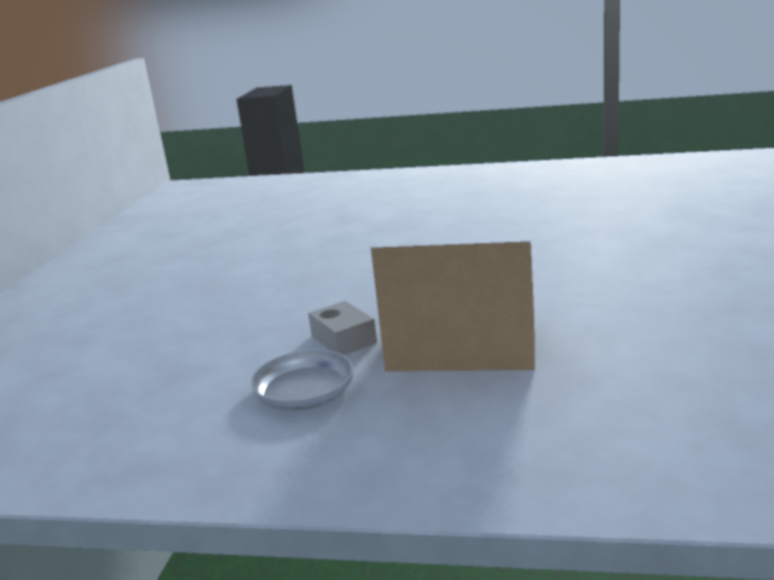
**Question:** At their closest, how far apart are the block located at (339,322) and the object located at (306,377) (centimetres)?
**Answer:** 1.9cm

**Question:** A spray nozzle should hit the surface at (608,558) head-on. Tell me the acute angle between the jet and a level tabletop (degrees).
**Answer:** 0 deg

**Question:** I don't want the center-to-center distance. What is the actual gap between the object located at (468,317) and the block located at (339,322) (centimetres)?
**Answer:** 1.8cm

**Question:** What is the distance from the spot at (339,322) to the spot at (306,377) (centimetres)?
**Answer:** 7.8cm

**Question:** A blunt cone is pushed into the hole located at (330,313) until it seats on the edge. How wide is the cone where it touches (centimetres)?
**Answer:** 2.3cm

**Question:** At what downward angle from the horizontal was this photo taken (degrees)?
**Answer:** 23 deg

